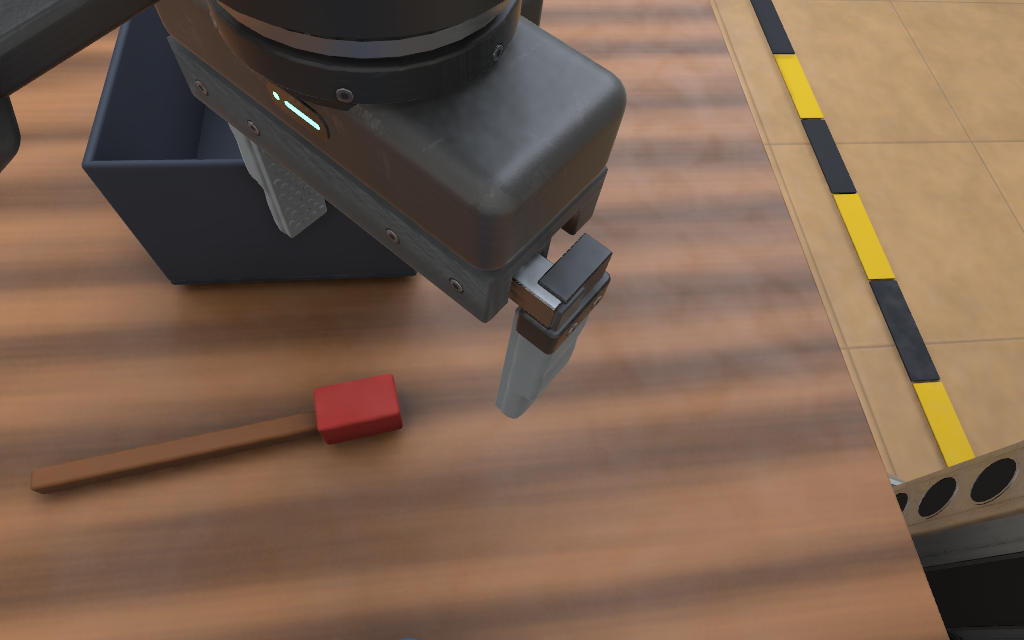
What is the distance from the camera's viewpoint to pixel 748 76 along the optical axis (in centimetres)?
176.3

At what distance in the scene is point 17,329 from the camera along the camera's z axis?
317 millimetres

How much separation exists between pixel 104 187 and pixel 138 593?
174 millimetres

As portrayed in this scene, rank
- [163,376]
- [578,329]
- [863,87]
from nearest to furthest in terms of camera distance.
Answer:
1. [578,329]
2. [163,376]
3. [863,87]

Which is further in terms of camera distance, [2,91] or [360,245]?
[360,245]

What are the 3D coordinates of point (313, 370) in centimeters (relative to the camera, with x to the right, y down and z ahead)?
(-10.3, 2.6, 32.1)

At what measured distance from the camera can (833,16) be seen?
1.929 meters

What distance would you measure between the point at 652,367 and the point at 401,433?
0.457ft

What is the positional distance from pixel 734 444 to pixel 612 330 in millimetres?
88

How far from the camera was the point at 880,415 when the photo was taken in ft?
4.279

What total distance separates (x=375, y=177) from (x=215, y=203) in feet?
0.577

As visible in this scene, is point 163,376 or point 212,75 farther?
point 163,376

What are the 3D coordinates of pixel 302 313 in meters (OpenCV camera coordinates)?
(-0.114, -0.004, 0.335)

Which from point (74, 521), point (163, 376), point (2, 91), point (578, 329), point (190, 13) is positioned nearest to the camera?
point (2, 91)

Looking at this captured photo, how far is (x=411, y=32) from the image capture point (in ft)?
0.335

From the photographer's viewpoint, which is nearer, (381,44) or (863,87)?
(381,44)

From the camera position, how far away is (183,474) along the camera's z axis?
0.291 m

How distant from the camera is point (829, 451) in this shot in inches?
12.82

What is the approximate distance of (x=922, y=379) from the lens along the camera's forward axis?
1.346 meters

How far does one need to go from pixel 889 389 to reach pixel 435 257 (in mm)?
1463

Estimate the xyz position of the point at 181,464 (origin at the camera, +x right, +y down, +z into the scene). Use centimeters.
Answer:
(-15.6, 6.8, 29.1)

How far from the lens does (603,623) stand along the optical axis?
0.911 ft

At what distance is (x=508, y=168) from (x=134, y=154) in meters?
0.250
